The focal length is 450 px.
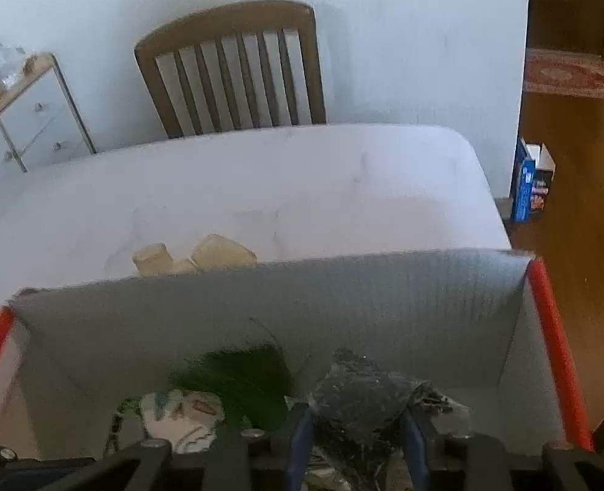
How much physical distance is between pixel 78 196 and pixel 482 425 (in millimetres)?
499

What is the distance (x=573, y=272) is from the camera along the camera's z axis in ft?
3.82

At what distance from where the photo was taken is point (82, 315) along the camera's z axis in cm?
22.1

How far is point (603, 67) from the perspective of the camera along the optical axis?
2.10m

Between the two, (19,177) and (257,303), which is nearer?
(257,303)

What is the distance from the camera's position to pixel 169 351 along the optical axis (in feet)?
0.77

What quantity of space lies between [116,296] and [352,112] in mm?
1076

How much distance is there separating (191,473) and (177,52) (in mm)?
1113

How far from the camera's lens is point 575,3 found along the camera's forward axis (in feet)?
6.68

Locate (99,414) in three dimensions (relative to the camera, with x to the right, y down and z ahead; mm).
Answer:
(-139, 107, 271)

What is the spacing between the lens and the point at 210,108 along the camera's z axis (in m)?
1.15

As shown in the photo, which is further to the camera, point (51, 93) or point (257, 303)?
point (51, 93)

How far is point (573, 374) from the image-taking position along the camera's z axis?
0.13 meters

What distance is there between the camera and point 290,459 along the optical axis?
0.09 meters

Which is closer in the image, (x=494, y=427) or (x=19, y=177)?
(x=494, y=427)

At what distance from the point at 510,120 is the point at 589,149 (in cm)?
73.6

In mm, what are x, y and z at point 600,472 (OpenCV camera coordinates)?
(55, 41, 64)
